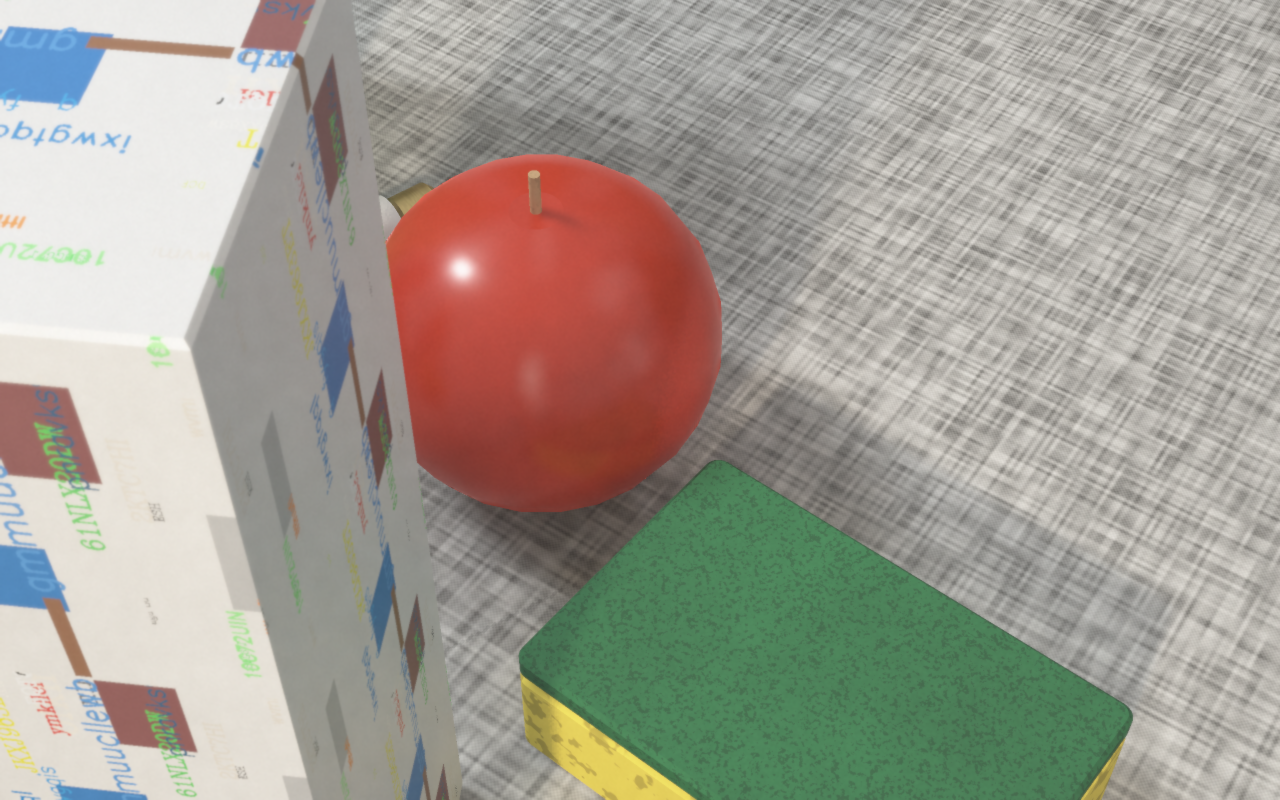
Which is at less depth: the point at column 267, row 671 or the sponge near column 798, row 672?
The point at column 267, row 671.

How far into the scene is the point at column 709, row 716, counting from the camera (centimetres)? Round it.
~35cm.

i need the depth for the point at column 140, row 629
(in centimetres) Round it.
~22cm.

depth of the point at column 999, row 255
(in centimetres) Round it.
~48cm.

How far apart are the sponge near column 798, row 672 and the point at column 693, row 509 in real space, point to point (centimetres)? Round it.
~5cm.

